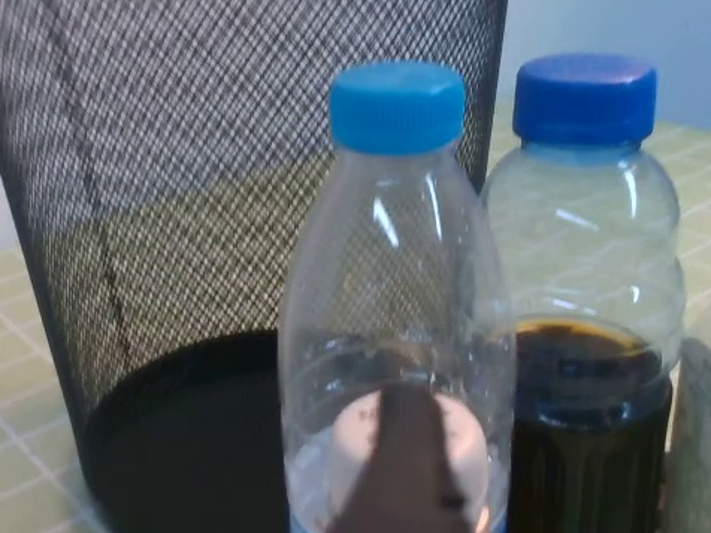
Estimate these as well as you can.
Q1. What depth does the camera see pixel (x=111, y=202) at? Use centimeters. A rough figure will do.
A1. ~35cm

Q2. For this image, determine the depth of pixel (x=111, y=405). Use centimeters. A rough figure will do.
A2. ~42cm

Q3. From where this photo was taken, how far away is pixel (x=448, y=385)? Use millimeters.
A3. ~224mm

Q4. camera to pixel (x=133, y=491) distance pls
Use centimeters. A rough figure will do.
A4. ~40cm

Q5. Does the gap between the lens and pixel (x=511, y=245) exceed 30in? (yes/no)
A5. no

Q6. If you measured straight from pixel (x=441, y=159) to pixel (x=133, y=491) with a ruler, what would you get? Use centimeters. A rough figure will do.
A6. ~26cm

